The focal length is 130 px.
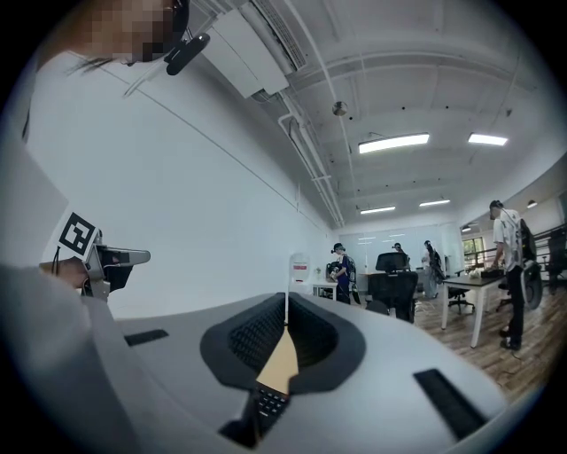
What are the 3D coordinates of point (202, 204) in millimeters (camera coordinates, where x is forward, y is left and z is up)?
(907, 627, 175)

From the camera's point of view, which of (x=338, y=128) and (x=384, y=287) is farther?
(x=338, y=128)

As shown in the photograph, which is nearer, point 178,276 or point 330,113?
point 178,276

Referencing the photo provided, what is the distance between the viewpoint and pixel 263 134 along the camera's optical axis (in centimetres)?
172.6

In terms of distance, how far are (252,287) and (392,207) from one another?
4711 millimetres

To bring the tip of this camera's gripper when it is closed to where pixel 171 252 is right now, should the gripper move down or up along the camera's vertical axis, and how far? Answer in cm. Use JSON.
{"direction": "down", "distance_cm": 10.1}

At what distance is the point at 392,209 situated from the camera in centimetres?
429.6

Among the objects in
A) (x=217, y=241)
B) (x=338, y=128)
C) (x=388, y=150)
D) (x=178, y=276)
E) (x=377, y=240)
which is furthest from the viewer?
(x=377, y=240)

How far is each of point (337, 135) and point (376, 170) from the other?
1785 mm

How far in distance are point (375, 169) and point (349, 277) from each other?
3.010 metres

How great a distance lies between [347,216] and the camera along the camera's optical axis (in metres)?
5.180

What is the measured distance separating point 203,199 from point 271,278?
116.2cm

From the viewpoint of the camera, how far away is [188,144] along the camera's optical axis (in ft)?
2.582

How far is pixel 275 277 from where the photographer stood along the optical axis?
165.8cm

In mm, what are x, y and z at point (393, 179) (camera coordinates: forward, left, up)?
(3385, -3403, 1509)

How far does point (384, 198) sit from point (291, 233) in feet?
14.514

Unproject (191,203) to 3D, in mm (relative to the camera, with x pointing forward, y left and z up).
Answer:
(831, 667, 172)

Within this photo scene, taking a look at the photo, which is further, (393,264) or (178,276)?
(393,264)

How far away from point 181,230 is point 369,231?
18.209 feet

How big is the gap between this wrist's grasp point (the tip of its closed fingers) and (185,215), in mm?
966

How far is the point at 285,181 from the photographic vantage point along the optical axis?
2.174m

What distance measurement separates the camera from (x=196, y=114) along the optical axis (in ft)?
2.668

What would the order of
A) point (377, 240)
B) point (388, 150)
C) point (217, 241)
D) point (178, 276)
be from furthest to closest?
point (377, 240) > point (388, 150) > point (217, 241) > point (178, 276)

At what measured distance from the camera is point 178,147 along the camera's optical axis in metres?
0.719

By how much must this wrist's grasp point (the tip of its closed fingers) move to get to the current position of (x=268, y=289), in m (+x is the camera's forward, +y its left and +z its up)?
(1.400, 0.191, -0.688)

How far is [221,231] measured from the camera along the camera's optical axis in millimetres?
1049

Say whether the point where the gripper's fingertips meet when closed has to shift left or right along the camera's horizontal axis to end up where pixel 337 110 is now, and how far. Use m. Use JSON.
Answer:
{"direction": "right", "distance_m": 0.622}
